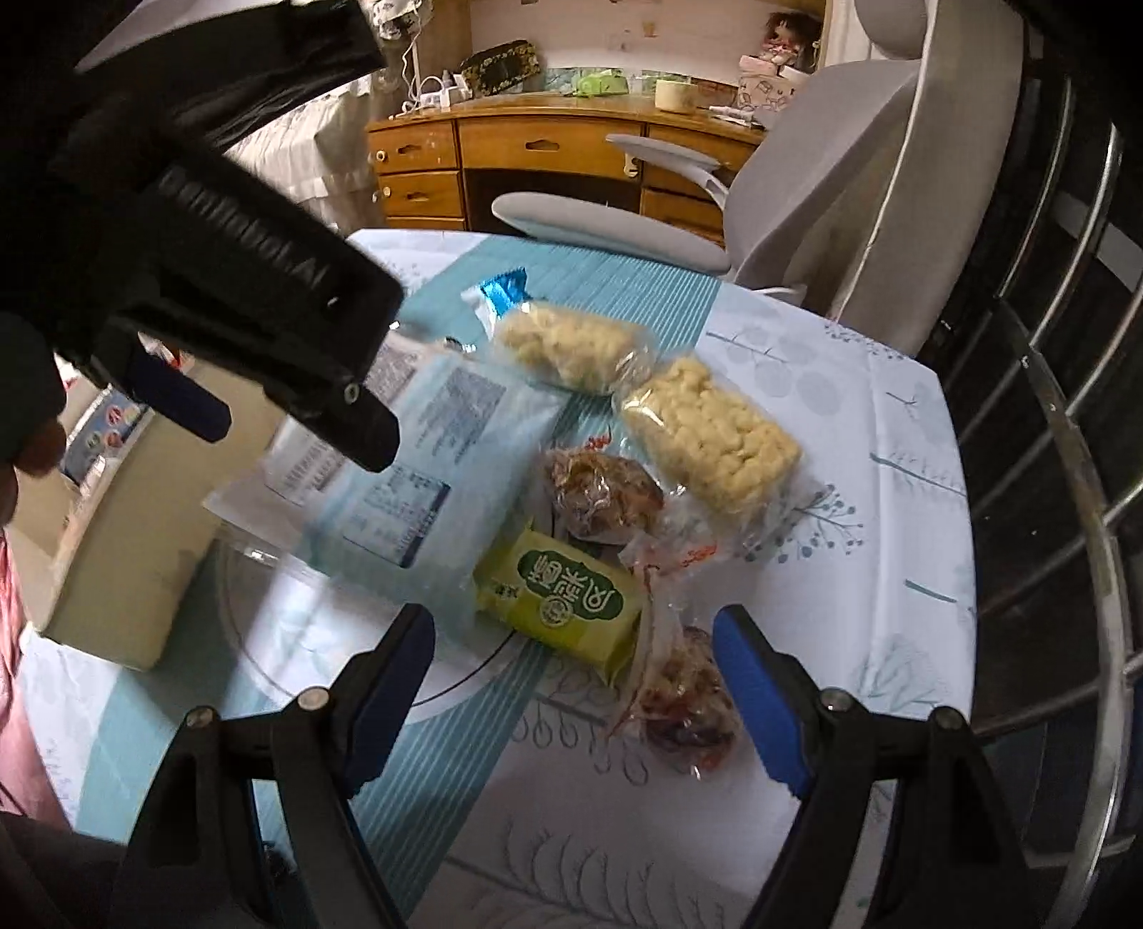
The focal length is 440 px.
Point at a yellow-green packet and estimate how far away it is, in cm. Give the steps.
Location: (565, 601)
Edge pixels: (537, 641), (588, 552)
Size in pixels = √((588 - 537)² + (641 - 552)²) = 103 px
Real size ≈ 3.8 cm
Depth = focal length · real size / size in pixels = 440 · 3.8 / 103 = 16.2 cm
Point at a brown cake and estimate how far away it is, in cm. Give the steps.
Location: (608, 494)
Edge pixels: (551, 496), (663, 496)
Size in pixels = 663 - 551 = 112 px
Real size ≈ 5.0 cm
Depth = focal length · real size / size in pixels = 440 · 5.0 / 112 = 19.6 cm
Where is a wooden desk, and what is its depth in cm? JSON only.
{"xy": [501, 151], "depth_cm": 88.3}
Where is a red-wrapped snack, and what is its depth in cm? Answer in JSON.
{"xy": [686, 701], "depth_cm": 14.3}
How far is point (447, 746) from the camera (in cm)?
14.9
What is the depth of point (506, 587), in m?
0.160
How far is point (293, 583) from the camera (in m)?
0.183
